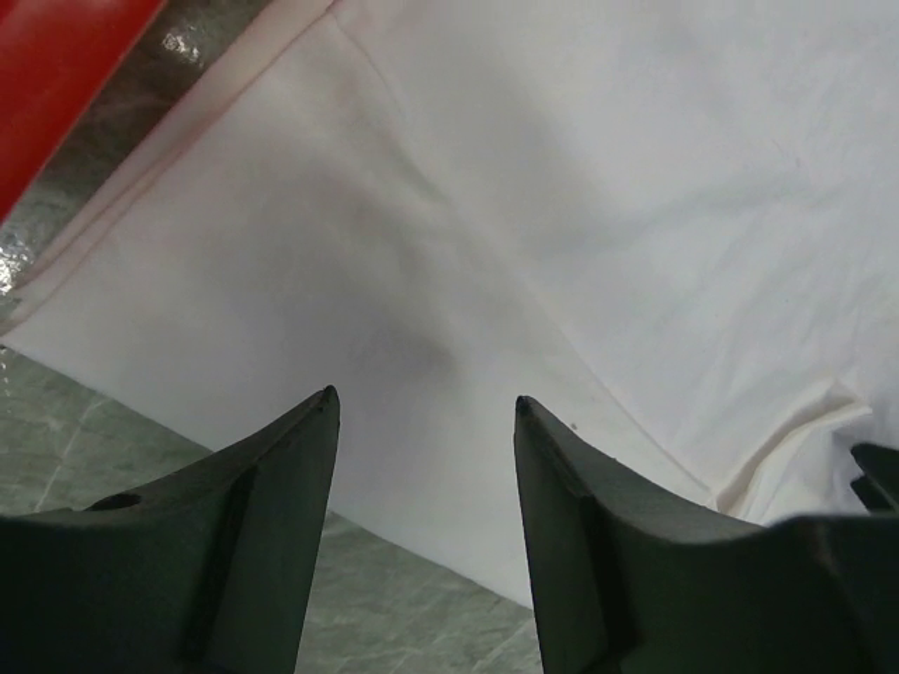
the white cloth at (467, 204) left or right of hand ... Right.
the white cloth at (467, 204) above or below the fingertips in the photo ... Above.
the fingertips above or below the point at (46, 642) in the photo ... Above.
